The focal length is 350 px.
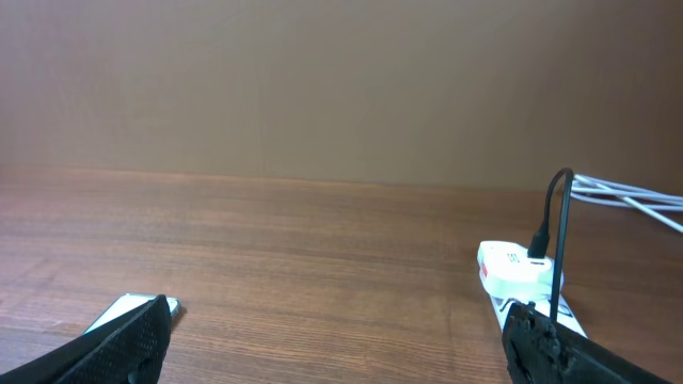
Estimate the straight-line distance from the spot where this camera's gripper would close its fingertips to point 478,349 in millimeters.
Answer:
272

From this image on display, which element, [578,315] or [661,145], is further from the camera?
[661,145]

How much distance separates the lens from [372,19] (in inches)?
20.91

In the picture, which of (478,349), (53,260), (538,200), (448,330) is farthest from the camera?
(538,200)

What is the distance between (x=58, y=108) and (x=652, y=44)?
1010 millimetres

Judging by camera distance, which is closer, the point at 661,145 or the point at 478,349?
the point at 478,349

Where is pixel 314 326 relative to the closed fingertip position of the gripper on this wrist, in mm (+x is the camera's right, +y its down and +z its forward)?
(-23, 96, 239)

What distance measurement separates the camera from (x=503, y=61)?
21.07 inches

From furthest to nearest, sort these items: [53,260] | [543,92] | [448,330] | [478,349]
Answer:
[543,92] → [53,260] → [448,330] → [478,349]

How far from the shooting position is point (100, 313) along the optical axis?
0.346 meters

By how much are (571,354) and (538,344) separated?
11mm

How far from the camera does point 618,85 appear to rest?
20.92 inches

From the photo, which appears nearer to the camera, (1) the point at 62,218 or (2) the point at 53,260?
(2) the point at 53,260

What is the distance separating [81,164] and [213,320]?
575mm

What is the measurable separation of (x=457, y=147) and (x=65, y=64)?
2.346ft

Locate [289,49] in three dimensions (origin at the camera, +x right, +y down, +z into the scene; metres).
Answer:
(-0.079, -0.231, 0.564)

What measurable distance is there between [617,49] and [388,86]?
340mm

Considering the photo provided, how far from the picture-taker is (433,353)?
306 millimetres

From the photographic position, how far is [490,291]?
0.336 m

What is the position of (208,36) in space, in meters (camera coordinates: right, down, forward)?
(-0.214, -0.256, 0.570)

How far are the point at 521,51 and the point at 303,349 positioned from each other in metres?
0.521

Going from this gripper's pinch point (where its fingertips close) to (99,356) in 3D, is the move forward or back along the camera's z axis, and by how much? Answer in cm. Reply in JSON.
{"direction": "back", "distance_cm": 2.8}

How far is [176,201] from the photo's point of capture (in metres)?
0.573

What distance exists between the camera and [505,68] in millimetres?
540

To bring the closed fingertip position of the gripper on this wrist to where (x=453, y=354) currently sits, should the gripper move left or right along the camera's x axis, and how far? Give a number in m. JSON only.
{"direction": "right", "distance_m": 0.102}

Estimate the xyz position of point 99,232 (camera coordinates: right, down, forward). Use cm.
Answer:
(-33.7, 5.8, 48.6)

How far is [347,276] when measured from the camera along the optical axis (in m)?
0.400
